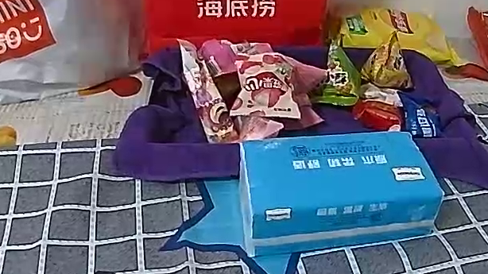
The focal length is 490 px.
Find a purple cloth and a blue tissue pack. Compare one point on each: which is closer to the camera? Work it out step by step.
Purple cloth: pixel (162, 142), depth ≈ 46.8 cm
Blue tissue pack: pixel (335, 189), depth ≈ 37.2 cm
Depths: 37.2 < 46.8
Answer: blue tissue pack
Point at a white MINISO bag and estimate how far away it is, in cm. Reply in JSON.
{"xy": [17, 2], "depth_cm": 45.9}
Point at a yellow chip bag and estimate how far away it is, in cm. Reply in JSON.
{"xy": [369, 28], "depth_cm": 65.7}
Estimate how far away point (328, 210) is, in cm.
36.6
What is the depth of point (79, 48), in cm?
52.1
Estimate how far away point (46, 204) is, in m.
0.40
